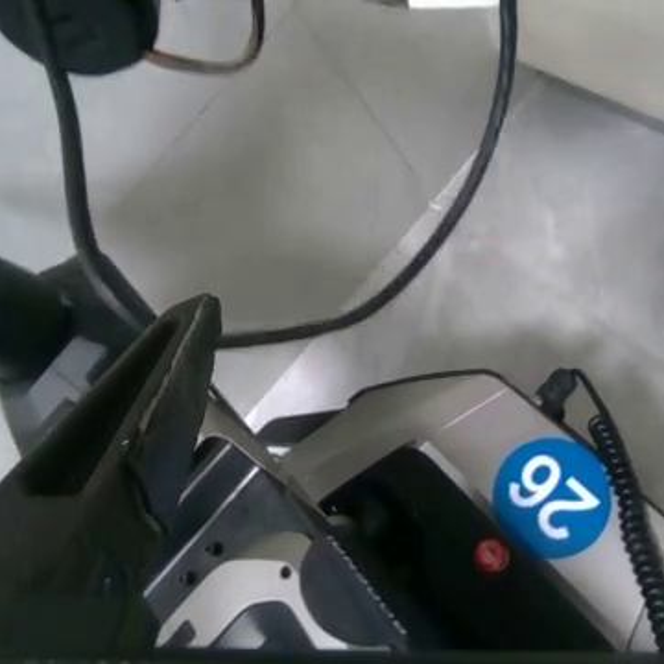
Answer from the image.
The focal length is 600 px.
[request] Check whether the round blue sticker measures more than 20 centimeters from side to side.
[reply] Nope
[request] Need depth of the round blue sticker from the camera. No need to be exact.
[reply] Around 50 centimeters.
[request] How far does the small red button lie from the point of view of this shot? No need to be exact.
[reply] It's 50 centimeters away.
